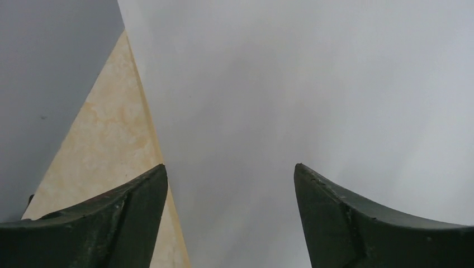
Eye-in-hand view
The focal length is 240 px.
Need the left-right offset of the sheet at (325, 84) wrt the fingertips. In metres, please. 0.084 metres to the right
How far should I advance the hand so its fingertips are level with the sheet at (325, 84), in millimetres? 96 millimetres
